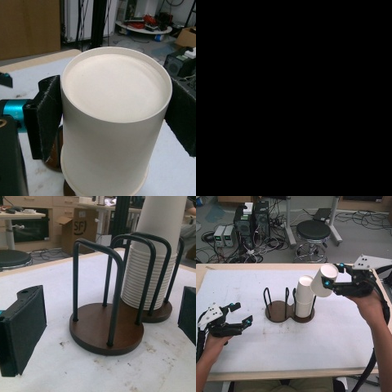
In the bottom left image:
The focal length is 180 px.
- Between the surface at (151,266) and the surface at (157,265), which is nearer the lens?
= surface at (151,266)
- Give the depth of the surface at (94,282) relative to the camera. Answer in inches.
= 15.9
- Please determine whether the surface at (185,281) is closer to the camera than the surface at (79,242). Yes or no?
= no
- Can you tell me whether the surface at (12,267) or the surface at (109,211) is closer to the camera?
= surface at (12,267)
- How far from the surface at (185,281) is the surface at (109,211), in inches?
= 98.1
